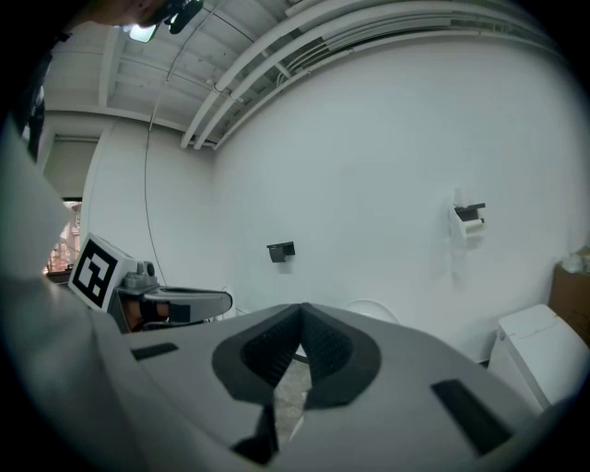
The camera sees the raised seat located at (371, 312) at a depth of 45.6 centimeters.
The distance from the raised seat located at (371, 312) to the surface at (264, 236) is 97.1 centimeters.
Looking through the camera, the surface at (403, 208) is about 63.0 centimeters away.
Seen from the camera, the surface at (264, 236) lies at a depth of 118.5 centimeters.
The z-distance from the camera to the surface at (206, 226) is 156.4 centimeters.
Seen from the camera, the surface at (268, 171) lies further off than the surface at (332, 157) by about 30.3 centimeters.
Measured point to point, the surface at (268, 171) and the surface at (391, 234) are 104.3 centimeters apart.
